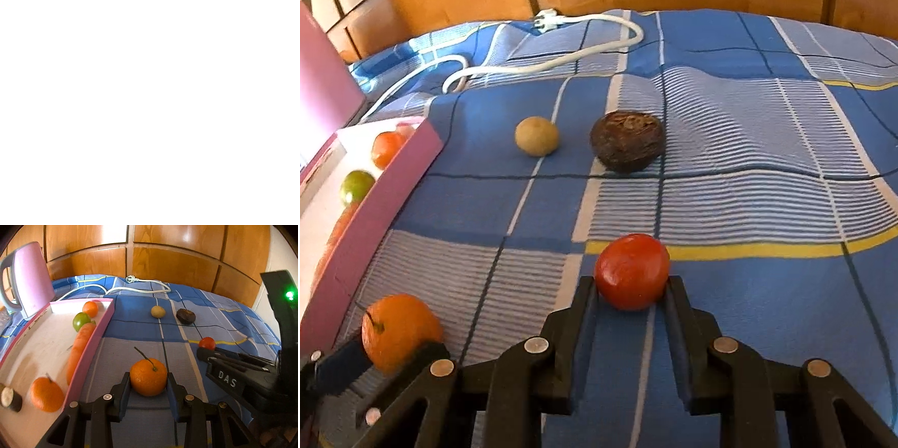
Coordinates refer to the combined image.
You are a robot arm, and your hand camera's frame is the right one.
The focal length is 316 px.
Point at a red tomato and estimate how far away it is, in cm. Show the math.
Position in the image: (632, 271)
Endpoints: (626, 311), (636, 233)
Size in the image = √((636 − 626)² + (311 − 233)²) = 79 px
Real size ≈ 3.0 cm
Depth = focal length × real size ÷ size in the image = 316 × 3.0 ÷ 79 = 12.0 cm
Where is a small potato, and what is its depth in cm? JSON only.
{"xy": [537, 136], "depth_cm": 18.4}
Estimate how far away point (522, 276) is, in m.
0.140
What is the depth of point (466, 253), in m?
0.152
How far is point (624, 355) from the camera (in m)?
0.112
